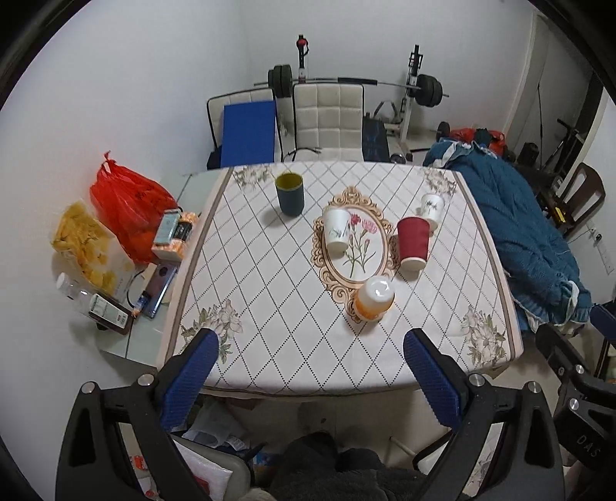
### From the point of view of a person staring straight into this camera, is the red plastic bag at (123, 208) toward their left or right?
Right

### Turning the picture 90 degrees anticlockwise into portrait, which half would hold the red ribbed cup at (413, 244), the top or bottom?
Top

